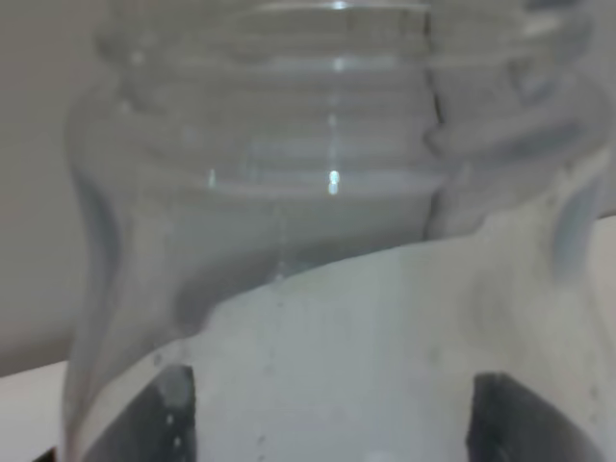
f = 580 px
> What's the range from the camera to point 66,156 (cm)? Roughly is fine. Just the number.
22
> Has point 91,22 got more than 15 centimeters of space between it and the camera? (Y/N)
Y
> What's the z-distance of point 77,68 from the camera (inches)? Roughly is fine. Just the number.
8
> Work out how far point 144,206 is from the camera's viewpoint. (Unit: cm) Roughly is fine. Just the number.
23
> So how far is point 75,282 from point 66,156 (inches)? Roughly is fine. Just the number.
2
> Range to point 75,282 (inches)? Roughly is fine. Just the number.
9
